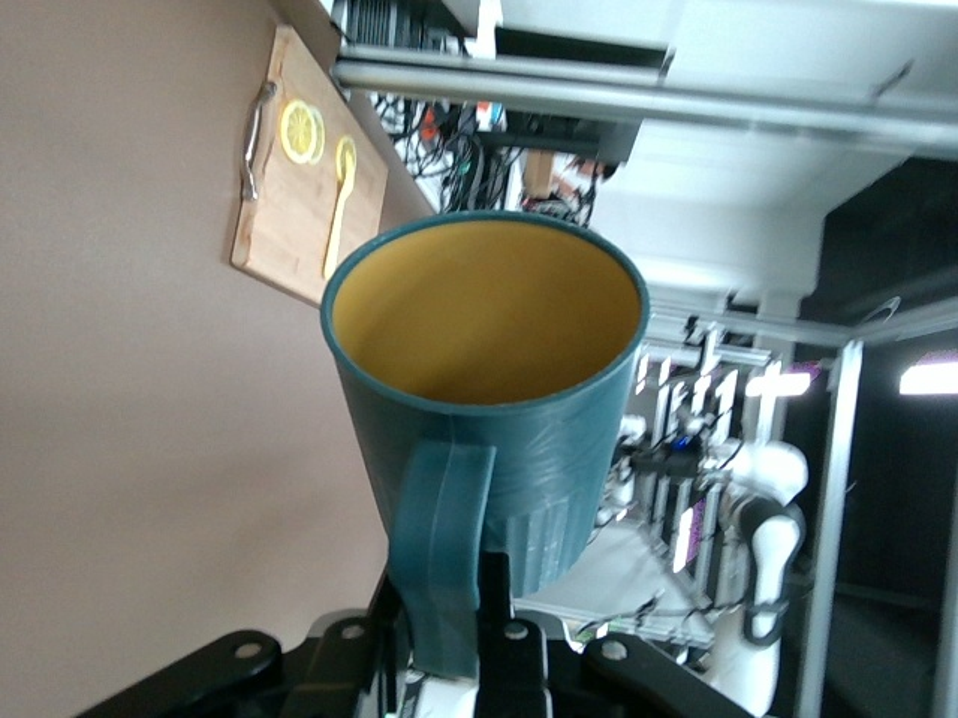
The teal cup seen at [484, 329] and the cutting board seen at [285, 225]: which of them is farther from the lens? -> The cutting board.
